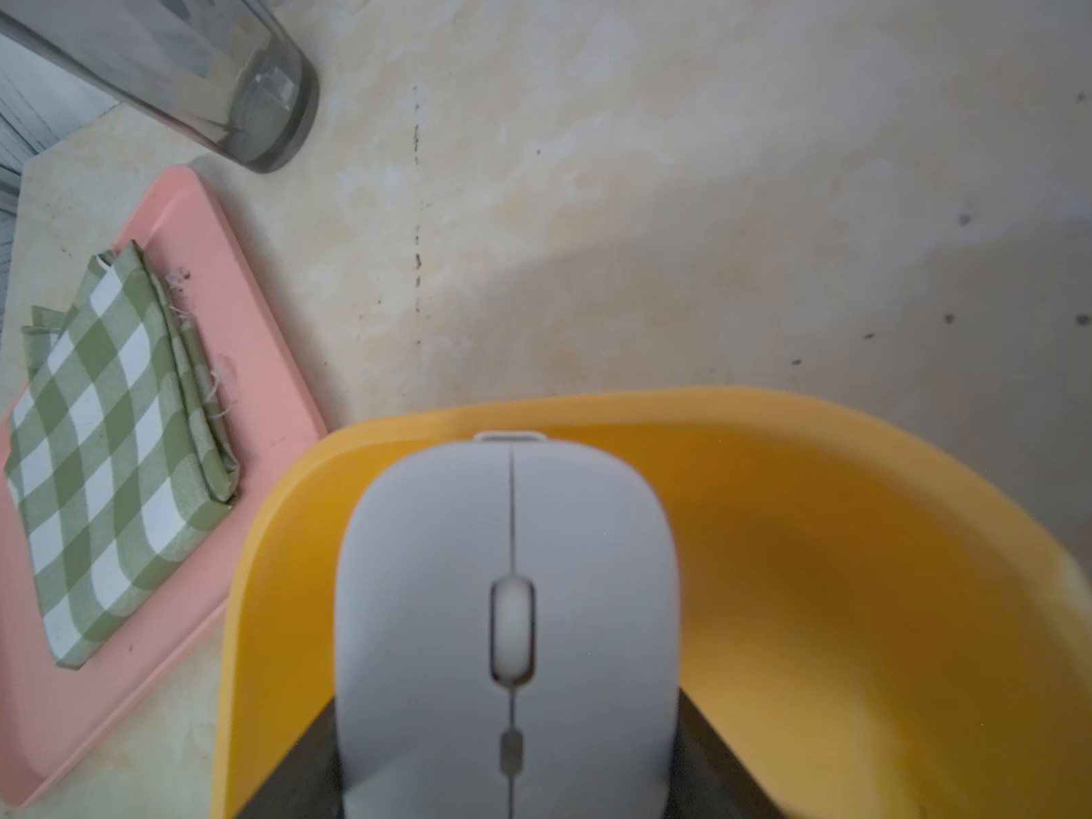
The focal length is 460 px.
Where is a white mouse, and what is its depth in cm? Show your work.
Pixel: (510, 587)
Edge pixels: (335, 626), (679, 626)
Size in pixels = 679 - 335 = 344 px
True size ≈ 5.4 cm
Depth = focal length · true size / size in pixels = 460 · 5.4 / 344 = 7.2 cm
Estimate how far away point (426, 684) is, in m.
0.069
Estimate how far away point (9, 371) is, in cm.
34.3
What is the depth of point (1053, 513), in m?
0.101
